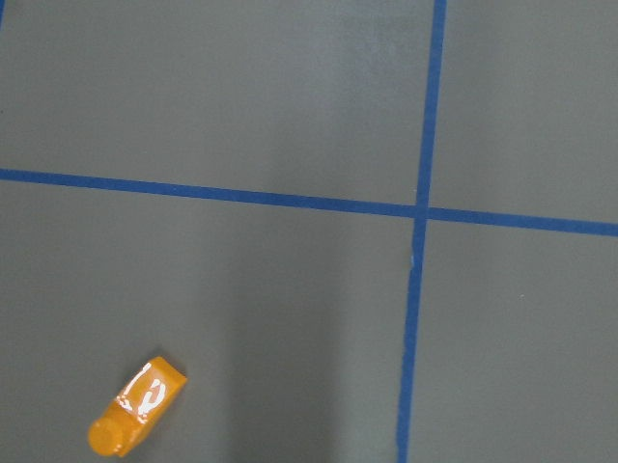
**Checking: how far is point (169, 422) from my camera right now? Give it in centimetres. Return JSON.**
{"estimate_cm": 36.9}

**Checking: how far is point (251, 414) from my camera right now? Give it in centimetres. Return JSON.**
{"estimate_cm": 36.1}

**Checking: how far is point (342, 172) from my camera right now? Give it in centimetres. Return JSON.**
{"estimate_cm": 36.6}

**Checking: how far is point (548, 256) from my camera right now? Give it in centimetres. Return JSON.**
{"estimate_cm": 34.5}

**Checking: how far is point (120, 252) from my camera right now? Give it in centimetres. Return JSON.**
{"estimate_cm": 38.2}

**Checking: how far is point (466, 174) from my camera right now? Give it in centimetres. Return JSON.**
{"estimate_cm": 35.5}

